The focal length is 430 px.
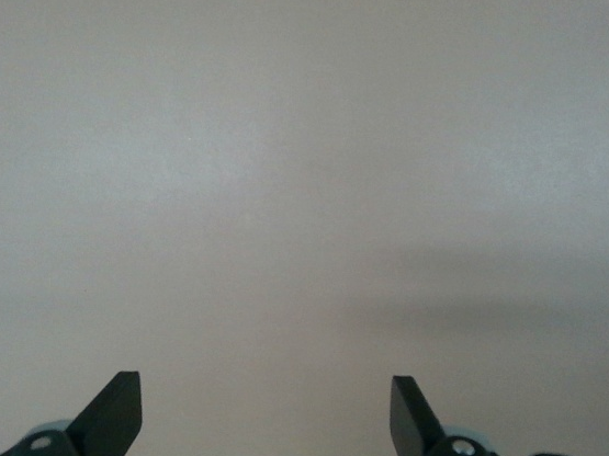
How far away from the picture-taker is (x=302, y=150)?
0.596 metres

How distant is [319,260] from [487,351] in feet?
0.893

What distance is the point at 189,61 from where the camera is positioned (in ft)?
1.941

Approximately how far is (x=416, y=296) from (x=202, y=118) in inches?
15.41

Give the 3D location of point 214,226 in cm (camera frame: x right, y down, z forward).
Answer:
(-12.8, -0.2, 60.2)

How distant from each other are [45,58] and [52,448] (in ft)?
2.138

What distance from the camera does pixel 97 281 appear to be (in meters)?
0.608

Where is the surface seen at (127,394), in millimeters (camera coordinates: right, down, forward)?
(-58, 54, 135)

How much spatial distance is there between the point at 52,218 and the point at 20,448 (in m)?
0.593

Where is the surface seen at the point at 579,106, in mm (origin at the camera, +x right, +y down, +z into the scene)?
(374, -165, 588)

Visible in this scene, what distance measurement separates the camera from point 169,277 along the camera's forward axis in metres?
0.606

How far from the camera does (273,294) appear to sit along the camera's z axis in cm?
60.6

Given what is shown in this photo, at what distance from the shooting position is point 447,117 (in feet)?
1.940

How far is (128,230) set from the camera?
1.982ft

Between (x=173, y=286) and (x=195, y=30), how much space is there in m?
0.362

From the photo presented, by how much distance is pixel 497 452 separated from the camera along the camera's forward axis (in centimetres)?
61.0

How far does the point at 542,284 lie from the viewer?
1.967ft

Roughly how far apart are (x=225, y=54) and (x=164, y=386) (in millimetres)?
485
